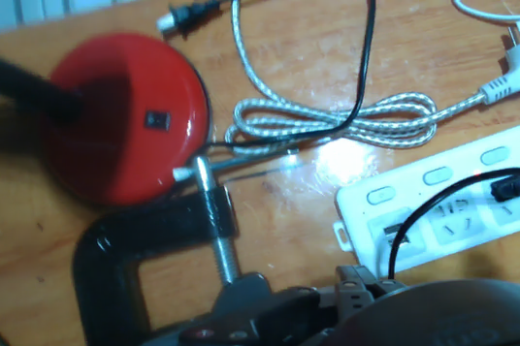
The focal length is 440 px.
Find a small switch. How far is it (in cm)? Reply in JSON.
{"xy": [440, 174], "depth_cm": 31.4}
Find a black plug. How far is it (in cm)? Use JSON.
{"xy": [516, 185], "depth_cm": 29.8}
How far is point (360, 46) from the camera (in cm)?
36.0
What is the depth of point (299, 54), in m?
0.365
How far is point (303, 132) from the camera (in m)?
0.335
